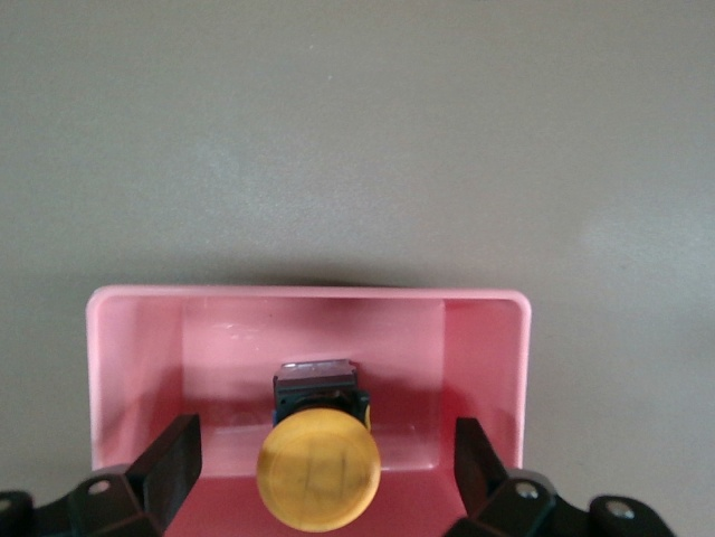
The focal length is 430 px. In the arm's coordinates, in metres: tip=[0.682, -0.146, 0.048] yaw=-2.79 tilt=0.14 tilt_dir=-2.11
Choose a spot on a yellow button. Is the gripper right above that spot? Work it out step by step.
Yellow button: at (318, 459)
Spot straight below the gripper: (331, 427)
Error right in the picture ≈ -0.005 m
Error up in the picture ≈ 0.003 m
Picture right, in the arm's axes = (cos(yaw), sin(yaw)) = (cos(-2.79), sin(-2.79)) = (-0.939, -0.344)
Picture up, in the arm's axes = (-sin(yaw), cos(yaw)) = (0.344, -0.939)
Move = error right × picture right + error up × picture up = -0.005 × (-0.939, -0.344) + 0.003 × (0.344, -0.939) = (0.006, -0.001) m
Target = tip + move = (0.682, -0.146) + (0.006, -0.001) = (0.688, -0.147) m
Length of the move = √(0.006² + (-0.001)²) = 0.006 m
Lined up (within 0.02 m)? 0.006 < 0.02, so yes
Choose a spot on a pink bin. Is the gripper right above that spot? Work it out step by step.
Pink bin: at (438, 355)
Spot straight below the gripper: (331, 427)
Error right in the picture ≈ 0.057 m
Error up in the picture ≈ 0.015 m
Picture right, in the arm's axes = (cos(yaw), sin(yaw)) = (cos(-2.79), sin(-2.79)) = (-0.939, -0.344)
Picture up, in the arm's axes = (-sin(yaw), cos(yaw)) = (0.344, -0.939)
Move = error right × picture right + error up × picture up = 0.057 × (-0.939, -0.344) + 0.015 × (0.344, -0.939) = (-0.048, -0.034) m
Target = tip + move = (0.682, -0.146) + (-0.048, -0.034) = (0.634, -0.180) m
Length of the move = √((-0.048)² + (-0.034)²) = 0.059 m
Lined up (within 0.02 m)? 0.059 ≥ 0.02, so no
